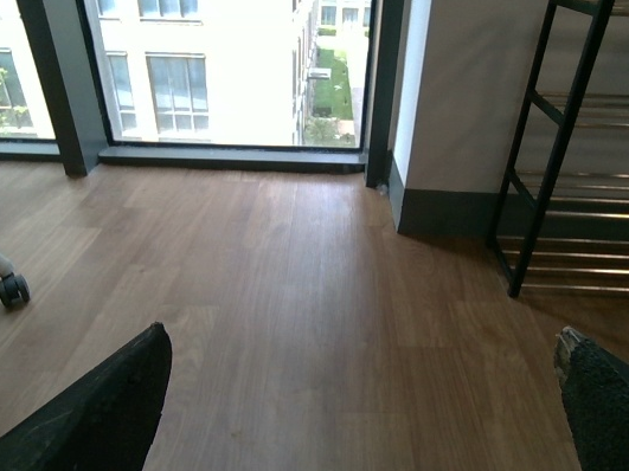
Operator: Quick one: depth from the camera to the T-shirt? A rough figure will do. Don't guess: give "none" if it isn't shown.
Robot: none
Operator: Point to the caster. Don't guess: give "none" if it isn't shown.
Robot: (12, 291)
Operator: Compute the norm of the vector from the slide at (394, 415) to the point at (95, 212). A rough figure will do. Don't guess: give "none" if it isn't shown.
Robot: none
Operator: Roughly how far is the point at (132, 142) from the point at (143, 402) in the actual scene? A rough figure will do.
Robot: 1656 mm
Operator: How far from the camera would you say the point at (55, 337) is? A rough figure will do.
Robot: 781 mm
